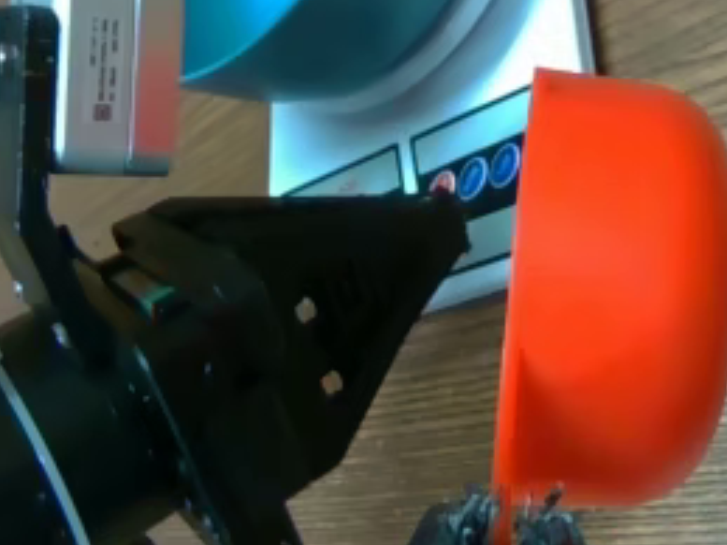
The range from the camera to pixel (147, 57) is 185 millimetres.
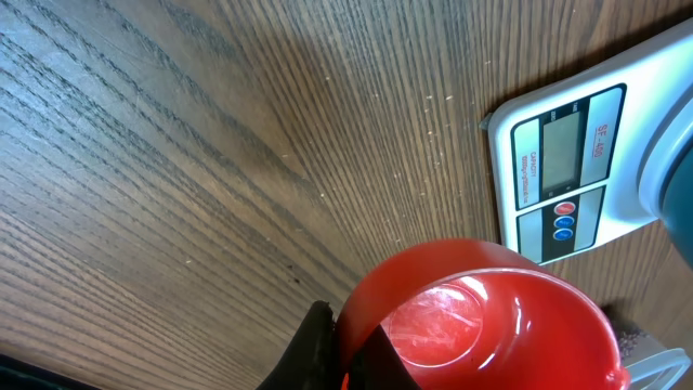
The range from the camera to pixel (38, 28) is 113 millimetres.
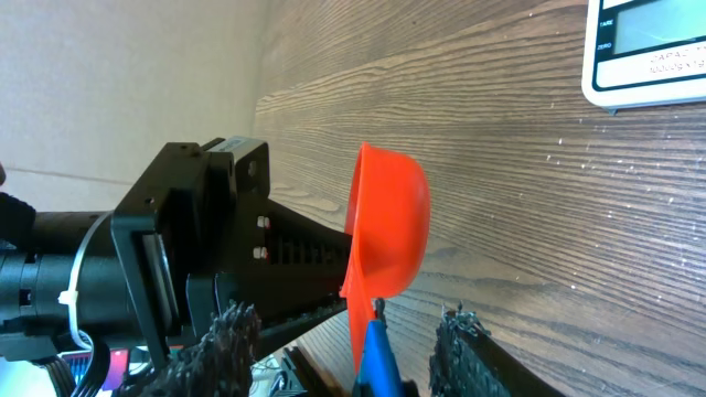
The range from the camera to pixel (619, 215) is 174 millimetres.
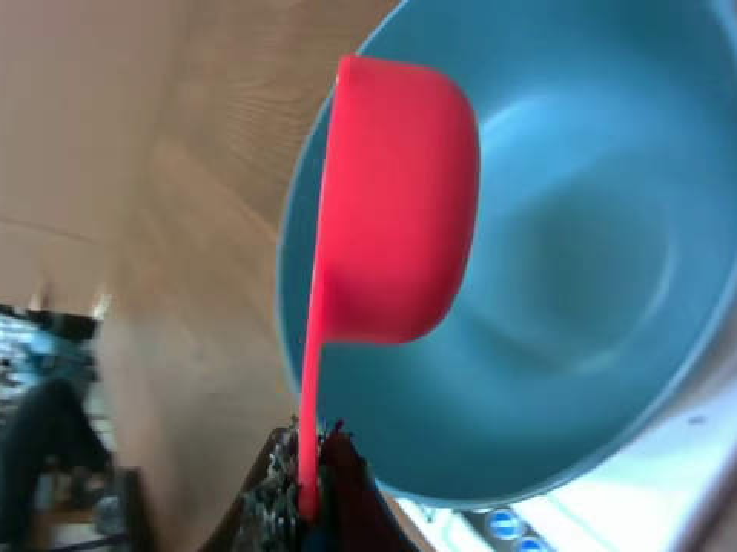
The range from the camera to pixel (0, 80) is 679 millimetres.
